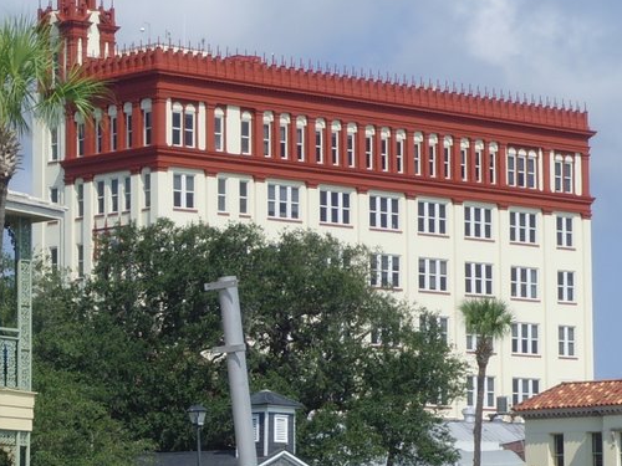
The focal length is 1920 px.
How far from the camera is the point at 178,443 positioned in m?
79.7

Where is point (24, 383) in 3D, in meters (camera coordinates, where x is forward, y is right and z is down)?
(31.97, -4.78, 2.51)

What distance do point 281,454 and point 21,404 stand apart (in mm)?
28101

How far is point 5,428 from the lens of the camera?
31331 mm

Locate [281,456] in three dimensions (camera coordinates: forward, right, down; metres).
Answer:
(59.32, -0.91, 6.94)

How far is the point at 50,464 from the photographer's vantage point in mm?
64311

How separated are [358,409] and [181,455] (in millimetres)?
11009

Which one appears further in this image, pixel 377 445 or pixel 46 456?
pixel 377 445

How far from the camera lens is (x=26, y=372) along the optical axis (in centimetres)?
3192

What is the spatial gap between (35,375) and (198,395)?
9.94 m

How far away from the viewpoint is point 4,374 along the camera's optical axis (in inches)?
1271

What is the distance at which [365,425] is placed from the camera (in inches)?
3061

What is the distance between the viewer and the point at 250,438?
1157cm

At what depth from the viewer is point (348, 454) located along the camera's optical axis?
7699 centimetres

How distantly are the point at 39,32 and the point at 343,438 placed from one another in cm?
4737

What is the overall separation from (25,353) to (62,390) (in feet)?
126

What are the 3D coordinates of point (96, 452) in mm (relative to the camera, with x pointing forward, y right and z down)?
(66177, -7409, 7603)

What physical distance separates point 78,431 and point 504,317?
62.0 feet

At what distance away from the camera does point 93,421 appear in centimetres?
6868
